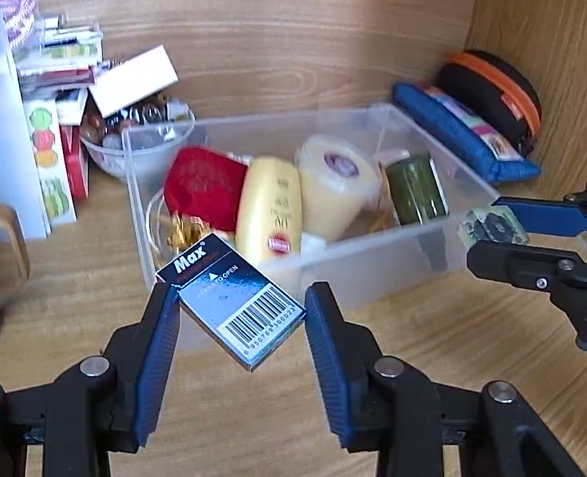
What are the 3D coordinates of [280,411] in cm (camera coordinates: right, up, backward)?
(-0.5, -10.0, -20.8)

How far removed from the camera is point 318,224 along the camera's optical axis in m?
0.278

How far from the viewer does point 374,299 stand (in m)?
0.279

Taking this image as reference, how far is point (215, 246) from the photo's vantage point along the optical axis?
0.439 ft

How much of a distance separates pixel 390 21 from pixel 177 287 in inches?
17.29

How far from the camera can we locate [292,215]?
0.832 feet

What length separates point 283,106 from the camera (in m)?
0.436

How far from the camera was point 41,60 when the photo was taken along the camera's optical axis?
20.3cm

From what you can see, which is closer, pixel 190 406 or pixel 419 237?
pixel 190 406

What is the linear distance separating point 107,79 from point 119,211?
0.368 ft

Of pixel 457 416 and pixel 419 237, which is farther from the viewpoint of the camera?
pixel 419 237

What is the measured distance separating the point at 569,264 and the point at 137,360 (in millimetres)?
160

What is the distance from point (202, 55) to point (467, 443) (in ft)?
1.275

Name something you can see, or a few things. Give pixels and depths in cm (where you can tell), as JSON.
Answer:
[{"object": "clear plastic bin", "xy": [377, 252]}, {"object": "dark blue staple box", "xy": [230, 309], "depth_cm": 12.1}]

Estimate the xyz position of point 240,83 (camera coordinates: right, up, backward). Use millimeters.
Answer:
(-55, 168, -394)

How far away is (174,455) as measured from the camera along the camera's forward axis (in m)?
0.176

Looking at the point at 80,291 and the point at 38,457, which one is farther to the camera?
the point at 80,291

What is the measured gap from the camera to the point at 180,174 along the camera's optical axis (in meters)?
0.265
